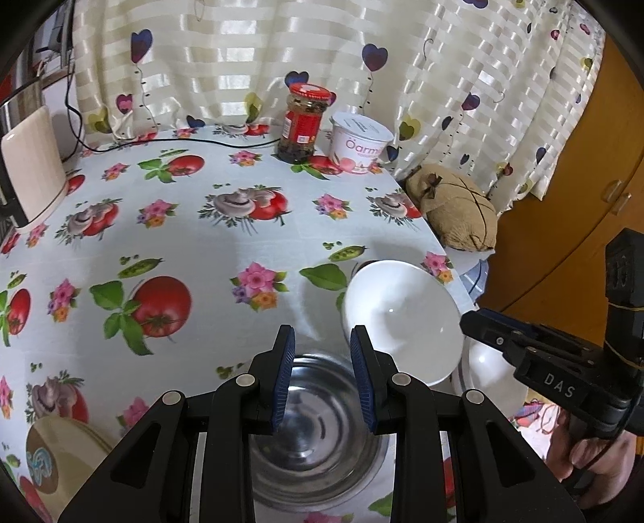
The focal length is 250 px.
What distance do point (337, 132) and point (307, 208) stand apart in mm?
159

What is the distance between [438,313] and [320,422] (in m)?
0.141

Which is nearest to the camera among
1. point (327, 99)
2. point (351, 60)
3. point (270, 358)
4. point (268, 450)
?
point (270, 358)

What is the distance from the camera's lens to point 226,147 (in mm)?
387

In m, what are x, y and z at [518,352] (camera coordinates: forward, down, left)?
(0.104, 0.048, -0.116)

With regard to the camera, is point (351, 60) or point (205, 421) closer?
point (205, 421)

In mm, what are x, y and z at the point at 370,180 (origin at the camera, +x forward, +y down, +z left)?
(426, -165, -91)

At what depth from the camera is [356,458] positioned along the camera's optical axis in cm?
16.8

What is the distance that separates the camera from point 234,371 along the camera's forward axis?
0.190 metres

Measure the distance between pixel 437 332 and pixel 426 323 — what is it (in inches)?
0.53

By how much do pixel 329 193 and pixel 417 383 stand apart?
13.07 inches

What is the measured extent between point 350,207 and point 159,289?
0.905 feet

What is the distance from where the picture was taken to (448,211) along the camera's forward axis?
532mm

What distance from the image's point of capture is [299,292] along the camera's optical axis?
25.3 centimetres

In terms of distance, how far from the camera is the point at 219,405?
65mm

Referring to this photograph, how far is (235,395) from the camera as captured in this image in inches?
2.78

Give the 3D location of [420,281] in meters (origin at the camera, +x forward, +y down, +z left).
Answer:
(0.215, 0.011, -0.092)

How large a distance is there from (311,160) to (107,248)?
358 mm

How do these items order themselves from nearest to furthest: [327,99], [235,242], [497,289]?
[235,242] → [327,99] → [497,289]

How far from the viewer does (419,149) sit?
0.549 meters

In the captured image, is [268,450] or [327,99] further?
[327,99]

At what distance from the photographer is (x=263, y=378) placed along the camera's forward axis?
3.23 inches

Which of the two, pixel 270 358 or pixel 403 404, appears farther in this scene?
pixel 270 358
